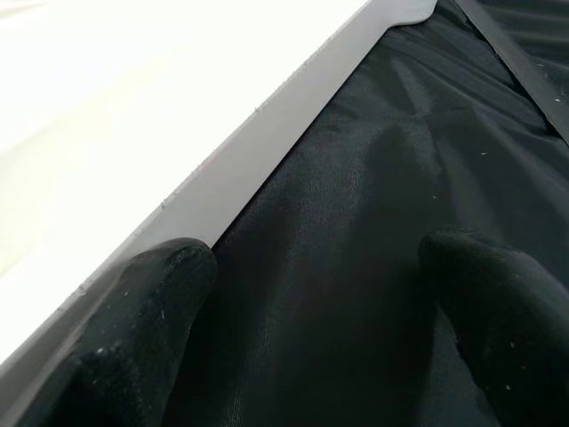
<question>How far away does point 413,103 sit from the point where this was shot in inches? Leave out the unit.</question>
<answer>6.7</answer>
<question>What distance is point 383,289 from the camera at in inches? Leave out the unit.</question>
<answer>4.1</answer>
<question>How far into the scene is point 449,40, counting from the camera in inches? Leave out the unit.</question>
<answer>8.7</answer>
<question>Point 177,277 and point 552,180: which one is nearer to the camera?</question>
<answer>point 177,277</answer>
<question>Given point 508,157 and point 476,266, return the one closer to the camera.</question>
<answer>point 476,266</answer>
